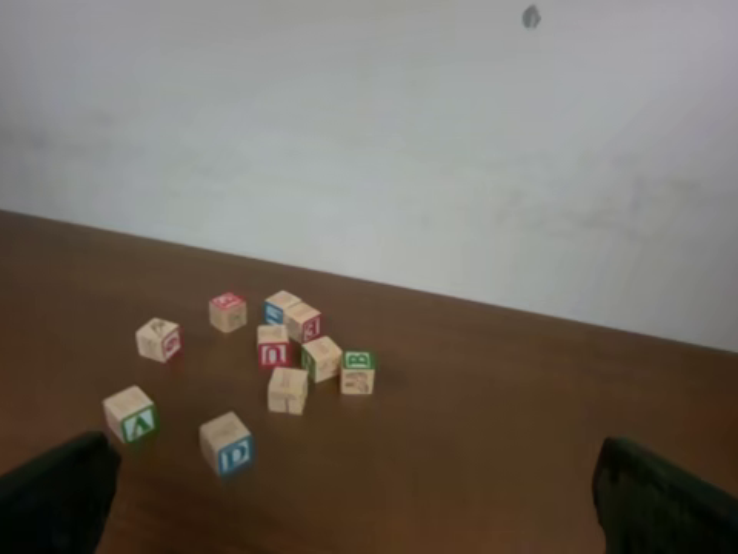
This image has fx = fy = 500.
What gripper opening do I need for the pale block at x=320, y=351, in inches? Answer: ~1.7 inches
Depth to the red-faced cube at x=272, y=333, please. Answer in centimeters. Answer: ~51.2 centimeters
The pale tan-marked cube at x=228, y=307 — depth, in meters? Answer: ~0.551 meters
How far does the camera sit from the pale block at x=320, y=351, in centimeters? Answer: ~49.2 centimeters
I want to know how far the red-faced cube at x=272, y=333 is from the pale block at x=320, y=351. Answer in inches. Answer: ~2.2 inches
